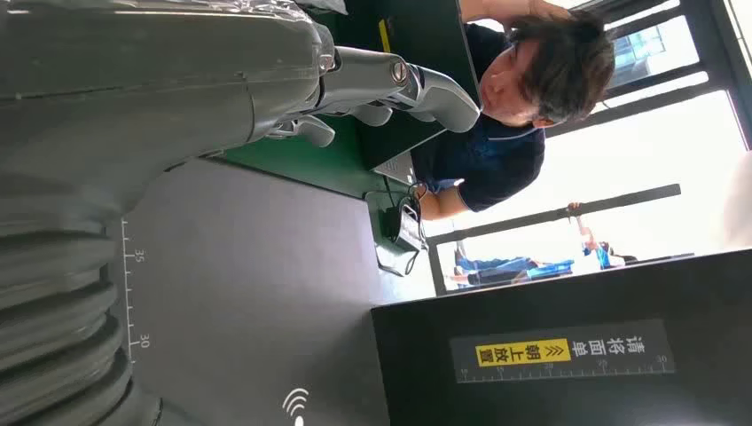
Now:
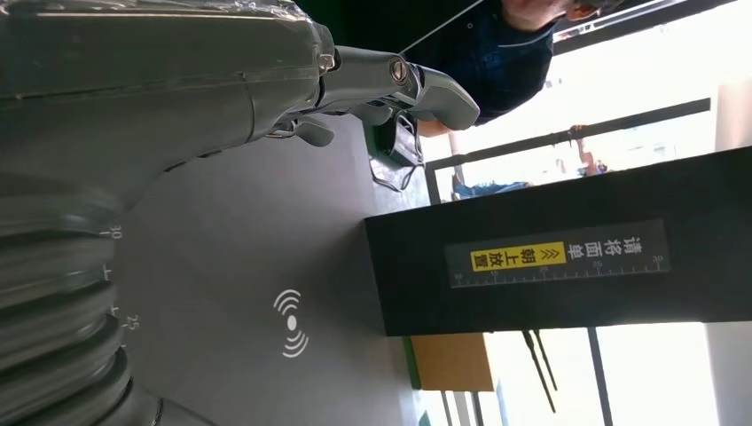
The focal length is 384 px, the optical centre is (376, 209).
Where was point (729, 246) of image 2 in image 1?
[731, 349]
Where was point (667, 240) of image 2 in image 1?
[669, 341]
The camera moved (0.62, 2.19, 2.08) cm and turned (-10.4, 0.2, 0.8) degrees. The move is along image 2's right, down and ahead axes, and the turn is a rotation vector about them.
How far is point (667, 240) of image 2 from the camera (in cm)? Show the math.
In image 1: (669, 341)
Lens distortion: small
Without the rotation = (669, 341) rotated by (10.4, -0.2, -0.8) degrees = (656, 263)
Parallax in y = 263 - 240 = 23 px
Pixels from centre = 263 - 209 = 54 px
Depth = (focal length × move down - pixels from centre × move ahead) / parallax = (384 × 2.19 - 54 × 2.08) / 23 = (840.96 - 112.32) / 23 = 728.64 / 23 = 31.7 cm
